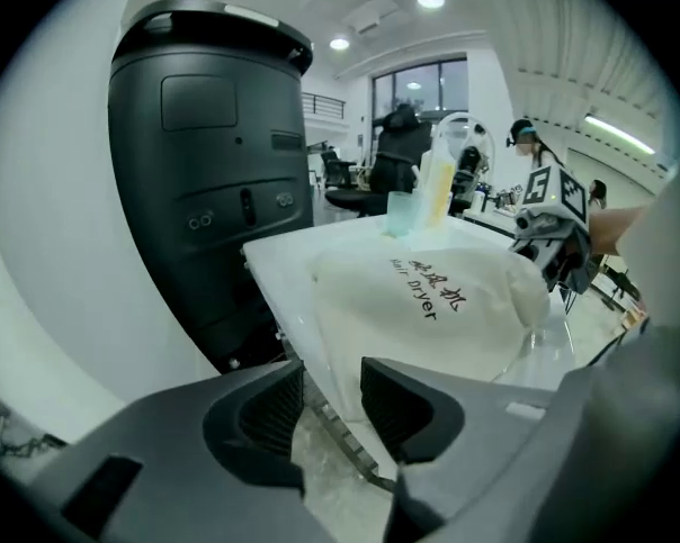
Give me the range from the camera to the tall dark grey bin near (213, 163).
Answer:
Approx. 10.4 in.
Say the depth of the point at (437, 156).
Answer:
Approx. 14.7 in.
How far does the point at (479, 192) lie from the point of view of this shot?
Answer:
Approx. 32.2 in.
Going by depth from the camera, is the point at (354, 197) the nearer one relative to the point at (182, 227)?
Answer:
No.
Taking the point at (257, 196) as the reference, how far behind it is the point at (370, 143) in depth?
Answer:
Approx. 166.7 in.
